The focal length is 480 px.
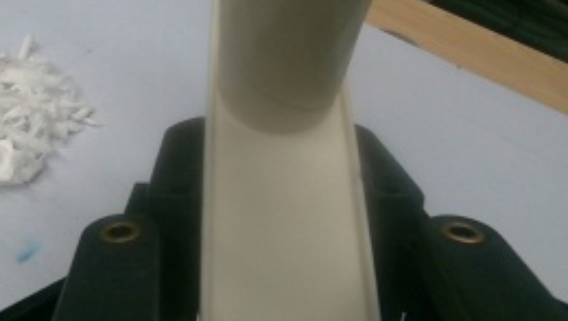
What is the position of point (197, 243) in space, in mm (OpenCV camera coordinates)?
(-15, 14, 79)

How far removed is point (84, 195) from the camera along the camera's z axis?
8.72 inches

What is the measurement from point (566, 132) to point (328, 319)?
1.007ft

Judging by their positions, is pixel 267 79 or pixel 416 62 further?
pixel 416 62

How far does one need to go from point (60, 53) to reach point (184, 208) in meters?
0.243

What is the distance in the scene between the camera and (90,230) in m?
0.070

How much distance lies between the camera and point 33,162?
21.7 cm

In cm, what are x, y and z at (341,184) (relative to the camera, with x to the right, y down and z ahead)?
(1.0, 0.4, 8.5)

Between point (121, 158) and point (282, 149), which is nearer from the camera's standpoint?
point (282, 149)

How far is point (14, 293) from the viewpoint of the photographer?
0.613 feet

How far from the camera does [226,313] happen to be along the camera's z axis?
0.232ft

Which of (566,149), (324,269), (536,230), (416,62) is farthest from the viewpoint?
(416,62)

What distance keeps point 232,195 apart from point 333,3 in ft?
0.115

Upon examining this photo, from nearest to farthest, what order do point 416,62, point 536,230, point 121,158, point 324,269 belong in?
point 324,269
point 121,158
point 536,230
point 416,62

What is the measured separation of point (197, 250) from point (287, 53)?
0.119ft

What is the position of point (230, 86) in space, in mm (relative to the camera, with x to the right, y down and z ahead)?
(-10, -14, 90)

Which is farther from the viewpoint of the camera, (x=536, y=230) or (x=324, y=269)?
(x=536, y=230)

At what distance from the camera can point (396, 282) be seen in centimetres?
8.2

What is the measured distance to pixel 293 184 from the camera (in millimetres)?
84

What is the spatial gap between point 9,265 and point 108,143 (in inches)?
3.09

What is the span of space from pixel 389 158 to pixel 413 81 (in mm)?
245

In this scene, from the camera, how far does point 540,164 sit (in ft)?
0.985

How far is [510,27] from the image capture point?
1.744 m
